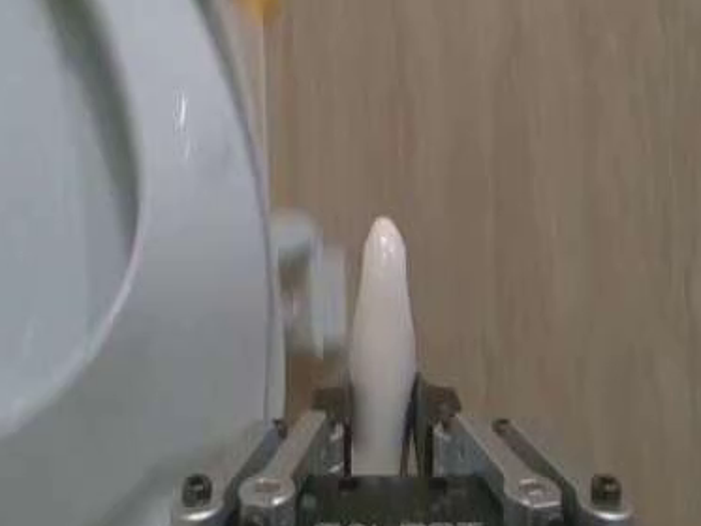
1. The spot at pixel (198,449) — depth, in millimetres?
377 mm
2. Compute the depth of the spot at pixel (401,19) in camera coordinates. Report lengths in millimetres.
729 mm
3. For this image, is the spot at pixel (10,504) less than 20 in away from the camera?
Yes
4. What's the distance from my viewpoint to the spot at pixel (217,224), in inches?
15.6 in
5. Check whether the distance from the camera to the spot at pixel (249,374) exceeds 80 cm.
No
